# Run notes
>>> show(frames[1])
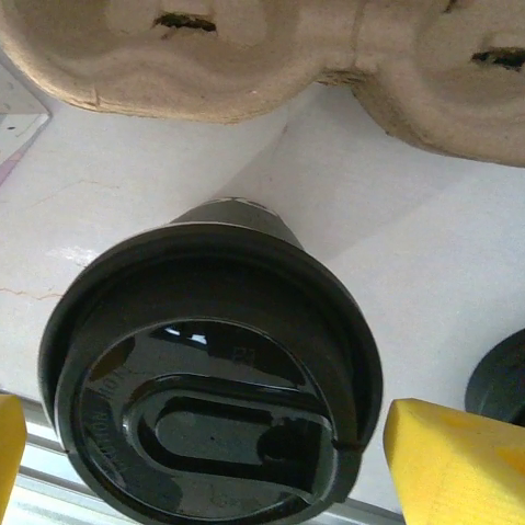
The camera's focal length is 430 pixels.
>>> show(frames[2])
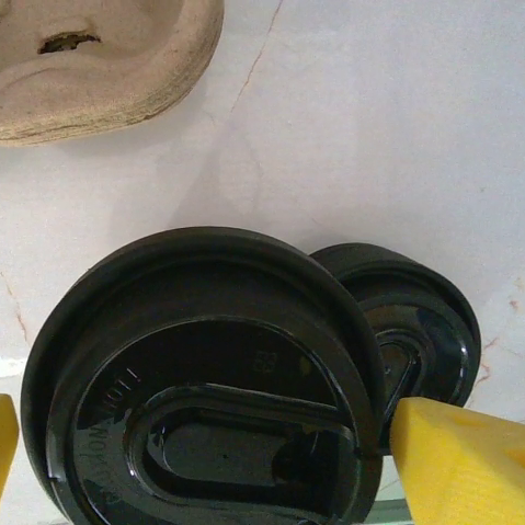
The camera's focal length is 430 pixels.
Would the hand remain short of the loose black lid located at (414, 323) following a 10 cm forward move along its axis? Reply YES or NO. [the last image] NO
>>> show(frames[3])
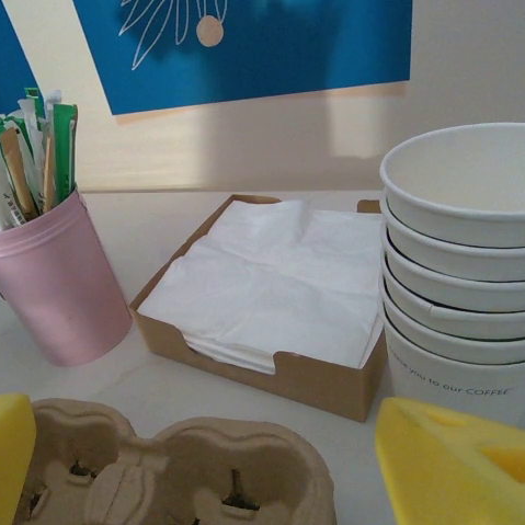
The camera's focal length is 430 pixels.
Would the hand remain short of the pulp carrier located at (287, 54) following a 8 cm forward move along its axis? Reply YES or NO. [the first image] NO
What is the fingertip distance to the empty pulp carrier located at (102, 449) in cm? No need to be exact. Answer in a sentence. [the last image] I estimate 20 cm.
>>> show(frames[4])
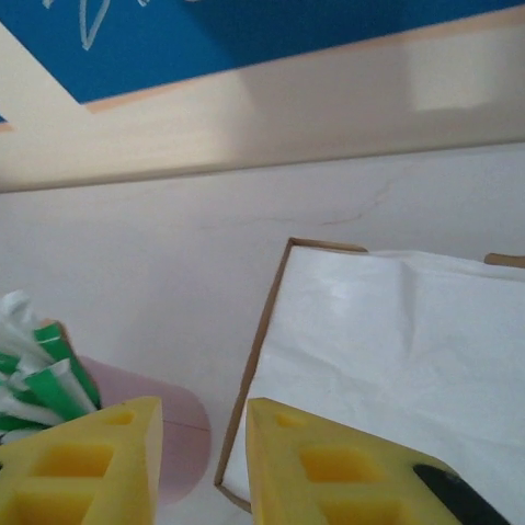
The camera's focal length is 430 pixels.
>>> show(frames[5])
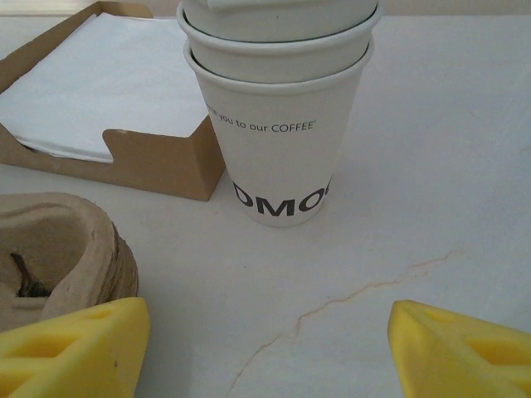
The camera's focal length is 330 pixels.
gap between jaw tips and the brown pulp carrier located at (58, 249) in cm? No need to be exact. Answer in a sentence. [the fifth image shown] The fingertips are 10 cm from the brown pulp carrier located at (58, 249).
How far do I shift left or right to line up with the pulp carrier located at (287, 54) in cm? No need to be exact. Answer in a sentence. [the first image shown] I'd say 2 cm right.
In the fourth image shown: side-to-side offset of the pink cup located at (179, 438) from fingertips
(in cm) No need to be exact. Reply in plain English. 2 cm left to line up with the pink cup located at (179, 438).
